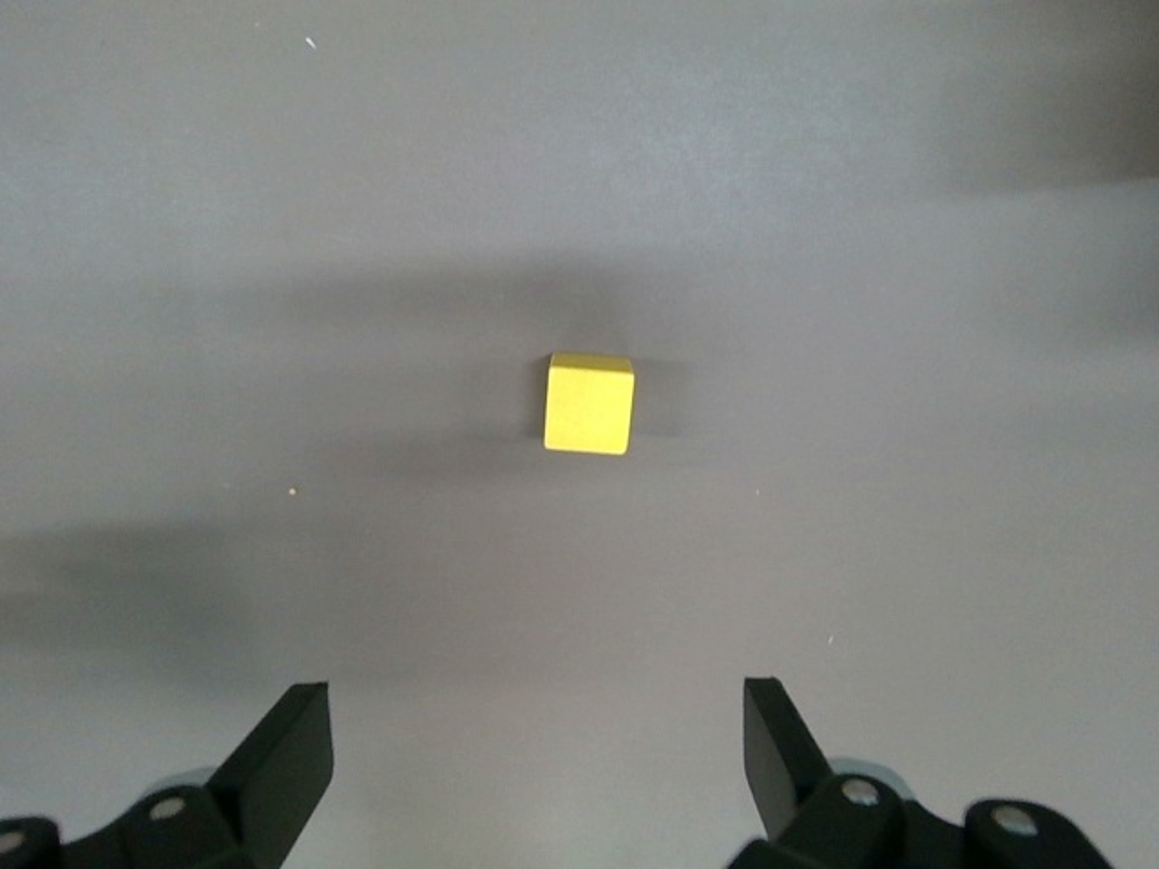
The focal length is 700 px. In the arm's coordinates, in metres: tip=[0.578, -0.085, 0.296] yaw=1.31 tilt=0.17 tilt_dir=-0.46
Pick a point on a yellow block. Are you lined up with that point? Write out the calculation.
Yellow block: at (591, 404)
Going straight down, the gripper lands at: (575, 415)
Error right in the image ≈ 0.010 m
Error up in the image ≈ 0.007 m
Image right, in the arm's axes = (cos(yaw), sin(yaw)) = (cos(1.31), sin(1.31)) = (0.258, 0.966)
Image up, in the arm's axes = (-sin(yaw), cos(yaw)) = (-0.966, 0.258)
Move = error right · image right + error up · image up = 0.010 · (0.258, 0.966) + 0.007 · (-0.966, 0.258) = (-0.004, 0.011) m
Target = tip + move = (0.578, -0.085) + (-0.004, 0.011) = (0.574, -0.074) m
Length of the move = √((-0.004)² + 0.011²) = 0.012 m
Lined up (within 0.02 m)? 0.012 < 0.02, so yes
